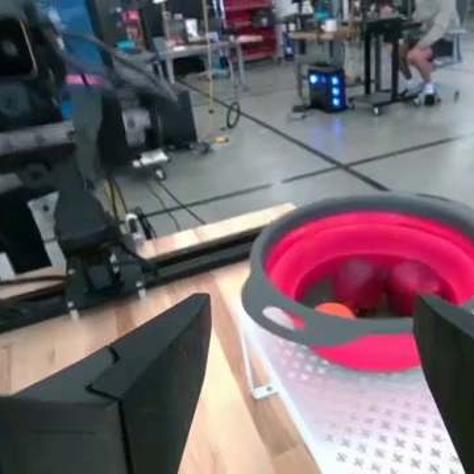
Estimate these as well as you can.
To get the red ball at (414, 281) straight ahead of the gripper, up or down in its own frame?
Down
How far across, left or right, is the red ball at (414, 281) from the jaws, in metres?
Right by 0.11 m
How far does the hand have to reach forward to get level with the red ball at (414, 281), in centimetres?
24 cm
